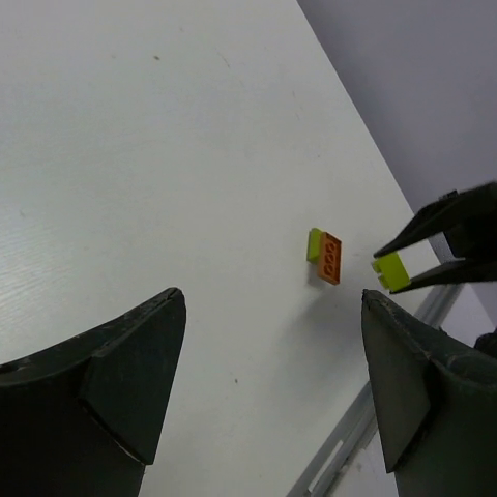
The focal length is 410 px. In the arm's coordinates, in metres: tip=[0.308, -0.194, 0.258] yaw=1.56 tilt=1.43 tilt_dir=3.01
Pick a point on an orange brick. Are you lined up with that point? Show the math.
Orange brick: at (329, 245)
Spot straight below the gripper: (76, 386)
Error right in the image ≈ 0.257 m
Error up in the image ≈ 0.206 m
Image right, in the arm's axes = (cos(yaw), sin(yaw)) = (cos(1.56), sin(1.56)) = (0.011, 1.000)
Image up, in the arm's axes = (-sin(yaw), cos(yaw)) = (-1.000, 0.011)
Move = error right * image right + error up * image up = 0.257 * (0.011, 1.000) + 0.206 * (-1.000, 0.011) = (-0.203, 0.259) m
Goal = tip + move = (0.308, -0.194) + (-0.203, 0.259) = (0.105, 0.065) m
Length of the move = sqrt((-0.203)^2 + 0.259^2) = 0.329 m
Lined up (within 0.02 m)? 0.329 >= 0.02, so no
